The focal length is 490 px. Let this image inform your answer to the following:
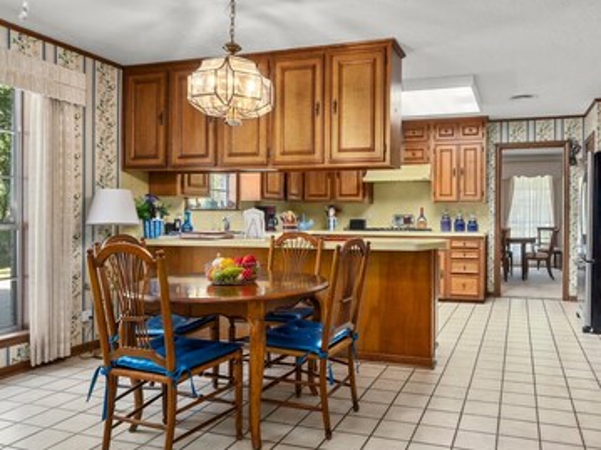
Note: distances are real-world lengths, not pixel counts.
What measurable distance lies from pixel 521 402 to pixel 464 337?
63.4 inches

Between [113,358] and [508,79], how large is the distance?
13.4 ft

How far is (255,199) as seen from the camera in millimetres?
6530

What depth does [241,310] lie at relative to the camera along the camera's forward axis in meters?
2.48

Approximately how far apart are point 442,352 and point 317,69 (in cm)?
254

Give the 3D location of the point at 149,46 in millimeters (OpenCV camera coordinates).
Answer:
(-1167, -1438, 4141)

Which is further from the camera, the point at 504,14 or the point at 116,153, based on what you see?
the point at 116,153

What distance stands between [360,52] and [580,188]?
331 cm

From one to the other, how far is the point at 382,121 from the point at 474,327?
241 centimetres

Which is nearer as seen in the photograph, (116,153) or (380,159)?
(380,159)

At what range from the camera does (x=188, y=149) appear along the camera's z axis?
4613 mm

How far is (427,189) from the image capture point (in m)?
6.81

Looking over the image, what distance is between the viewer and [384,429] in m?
2.58

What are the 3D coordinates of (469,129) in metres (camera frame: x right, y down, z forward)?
(2.32, -1.30, 6.38)

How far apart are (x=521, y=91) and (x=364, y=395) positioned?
12.0 ft

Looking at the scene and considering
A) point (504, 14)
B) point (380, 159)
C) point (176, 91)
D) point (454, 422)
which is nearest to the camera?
point (454, 422)

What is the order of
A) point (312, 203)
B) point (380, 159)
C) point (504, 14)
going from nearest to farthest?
point (504, 14) → point (380, 159) → point (312, 203)

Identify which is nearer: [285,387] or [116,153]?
[285,387]

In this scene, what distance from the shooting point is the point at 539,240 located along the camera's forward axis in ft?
30.6

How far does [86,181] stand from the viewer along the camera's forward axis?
4443 millimetres

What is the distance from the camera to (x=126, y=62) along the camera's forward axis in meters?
4.66

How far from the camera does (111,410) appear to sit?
7.85ft

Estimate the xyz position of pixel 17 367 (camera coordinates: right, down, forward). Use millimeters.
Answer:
(-1988, 1021, 3922)
